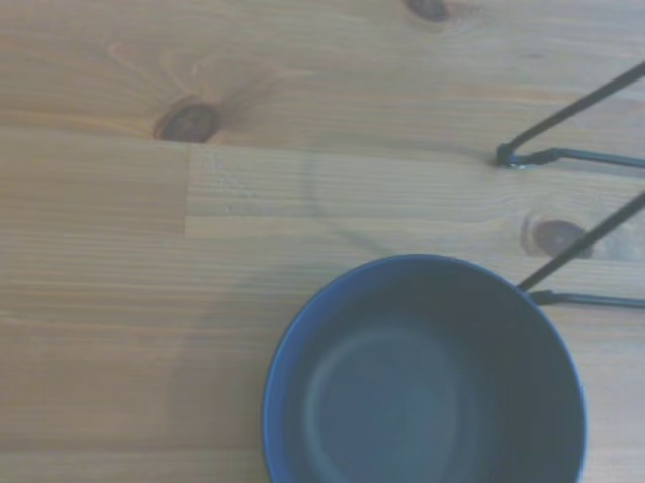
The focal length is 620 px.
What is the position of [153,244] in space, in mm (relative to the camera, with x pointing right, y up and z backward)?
(-75, 1, -278)

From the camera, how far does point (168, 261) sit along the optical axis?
278 millimetres

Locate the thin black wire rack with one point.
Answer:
(591, 236)

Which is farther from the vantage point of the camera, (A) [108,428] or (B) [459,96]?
(B) [459,96]

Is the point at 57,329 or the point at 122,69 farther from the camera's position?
the point at 122,69

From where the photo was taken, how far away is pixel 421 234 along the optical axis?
0.987 feet

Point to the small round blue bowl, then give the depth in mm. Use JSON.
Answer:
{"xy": [422, 372], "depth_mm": 275}

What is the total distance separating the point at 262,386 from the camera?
272 millimetres

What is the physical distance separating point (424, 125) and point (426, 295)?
0.323 ft

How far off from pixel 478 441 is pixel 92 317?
0.570 feet

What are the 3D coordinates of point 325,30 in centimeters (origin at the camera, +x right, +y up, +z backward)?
(0.2, 11.0, -31.8)

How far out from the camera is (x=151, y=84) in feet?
0.970

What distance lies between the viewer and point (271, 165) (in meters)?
0.296

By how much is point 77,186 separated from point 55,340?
0.225ft

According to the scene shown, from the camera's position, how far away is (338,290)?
24.1cm

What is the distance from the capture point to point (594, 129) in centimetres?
33.1

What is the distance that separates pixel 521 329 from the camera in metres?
0.252

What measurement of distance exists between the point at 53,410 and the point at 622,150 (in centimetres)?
30.2

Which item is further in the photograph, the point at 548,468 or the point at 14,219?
the point at 14,219
